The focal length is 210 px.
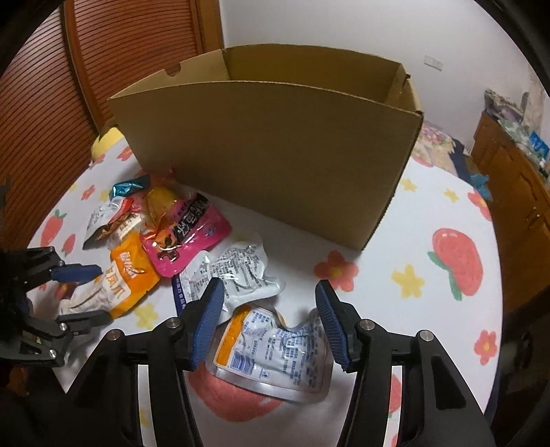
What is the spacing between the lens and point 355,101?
75 mm

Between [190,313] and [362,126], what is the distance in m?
0.12

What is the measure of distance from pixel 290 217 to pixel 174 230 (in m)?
0.10

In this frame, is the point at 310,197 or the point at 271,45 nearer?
the point at 310,197

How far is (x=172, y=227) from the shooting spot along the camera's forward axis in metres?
0.17

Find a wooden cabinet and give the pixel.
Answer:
(516, 192)

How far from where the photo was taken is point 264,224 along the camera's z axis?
7.42 inches

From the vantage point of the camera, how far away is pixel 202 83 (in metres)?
0.10

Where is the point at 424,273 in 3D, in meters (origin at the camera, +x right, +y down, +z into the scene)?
(0.134, 0.039, 0.145)

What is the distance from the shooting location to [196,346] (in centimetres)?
7.0

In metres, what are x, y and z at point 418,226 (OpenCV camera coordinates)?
(0.148, -0.001, 0.173)

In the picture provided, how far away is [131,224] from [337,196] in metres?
0.19

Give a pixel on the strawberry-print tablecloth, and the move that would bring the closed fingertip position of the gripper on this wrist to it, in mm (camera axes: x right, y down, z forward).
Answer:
[429, 292], offset (133, 18, 5)

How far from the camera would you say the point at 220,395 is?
0.350 ft

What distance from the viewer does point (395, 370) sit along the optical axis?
4.11 inches

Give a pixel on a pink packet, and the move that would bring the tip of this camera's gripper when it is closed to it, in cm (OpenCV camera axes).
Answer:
(189,237), offset (-7.0, -2.9, 4.4)

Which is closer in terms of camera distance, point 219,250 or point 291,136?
point 291,136

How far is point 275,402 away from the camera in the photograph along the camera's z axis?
103 millimetres

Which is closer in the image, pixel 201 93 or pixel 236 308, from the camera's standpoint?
pixel 201 93

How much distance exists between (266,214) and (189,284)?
0.09 meters
